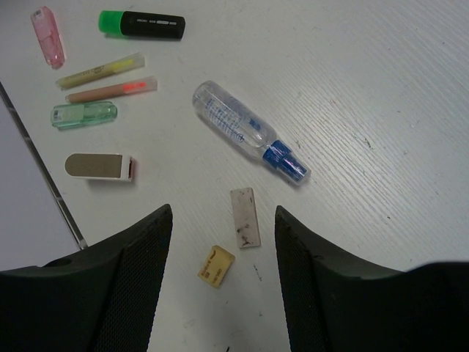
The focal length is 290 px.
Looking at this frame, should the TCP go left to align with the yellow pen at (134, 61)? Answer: yes
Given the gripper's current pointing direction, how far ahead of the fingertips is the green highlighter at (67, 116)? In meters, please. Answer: 0.184 meters forward.
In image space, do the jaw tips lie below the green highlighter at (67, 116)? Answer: Yes.
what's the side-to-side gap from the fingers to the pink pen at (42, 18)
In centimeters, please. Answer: Should be 24.1 centimeters left.
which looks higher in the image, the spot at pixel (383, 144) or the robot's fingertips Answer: In the image, the spot at pixel (383, 144) appears higher than the robot's fingertips.
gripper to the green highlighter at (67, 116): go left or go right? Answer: I'd say left.
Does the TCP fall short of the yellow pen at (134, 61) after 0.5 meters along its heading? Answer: no
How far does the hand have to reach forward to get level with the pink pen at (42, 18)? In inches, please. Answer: About 12.0 inches, forward only.
